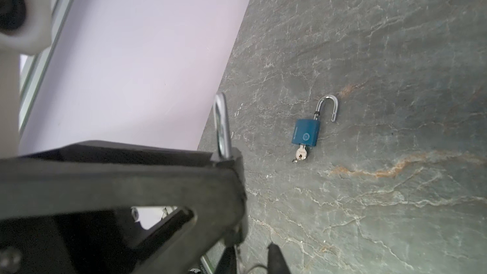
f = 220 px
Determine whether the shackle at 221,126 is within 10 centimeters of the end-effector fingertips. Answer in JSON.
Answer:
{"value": true}
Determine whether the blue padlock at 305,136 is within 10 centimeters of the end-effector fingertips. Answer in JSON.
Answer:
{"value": false}
